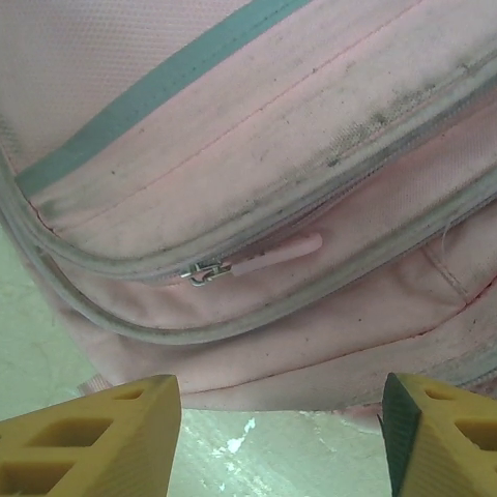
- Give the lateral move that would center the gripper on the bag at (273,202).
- left: 0.3 cm
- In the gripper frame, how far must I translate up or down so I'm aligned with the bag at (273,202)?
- up: 3.0 cm
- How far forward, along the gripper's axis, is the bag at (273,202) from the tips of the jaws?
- approximately 4.3 cm
